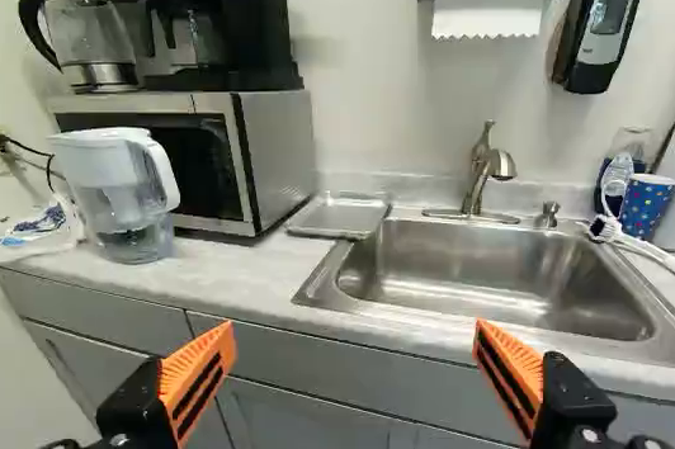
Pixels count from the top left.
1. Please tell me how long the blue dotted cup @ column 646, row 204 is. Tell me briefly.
Around 5.4 inches long.
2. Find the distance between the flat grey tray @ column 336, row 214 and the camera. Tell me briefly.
Around 32.8 inches.
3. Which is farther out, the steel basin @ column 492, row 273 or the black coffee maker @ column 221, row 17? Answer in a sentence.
That would be the steel basin.
